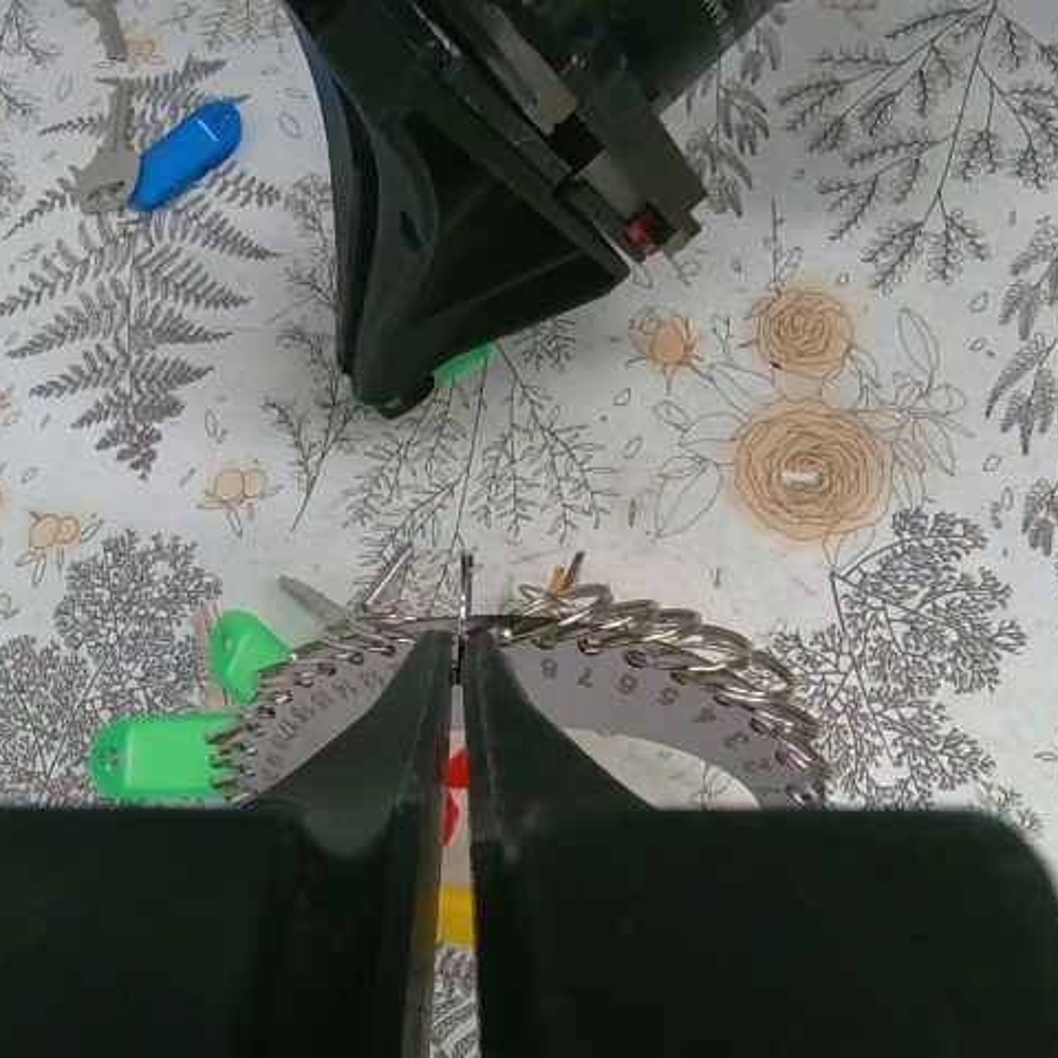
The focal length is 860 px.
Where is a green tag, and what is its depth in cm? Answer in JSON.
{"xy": [148, 759], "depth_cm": 23.1}
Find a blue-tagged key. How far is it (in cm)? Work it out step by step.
Pixel: (201, 142)
Endpoints: (132, 193), (239, 112)
Span in the image = √((239 − 132)² + (193 − 112)²) = 134 px
True span ≈ 4.5 cm
Distance from the camera = focal length × true span ÷ span in the image = 860 × 4.5 ÷ 134 = 28.9 cm
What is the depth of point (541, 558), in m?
0.23
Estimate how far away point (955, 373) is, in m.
0.23
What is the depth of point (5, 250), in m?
0.29
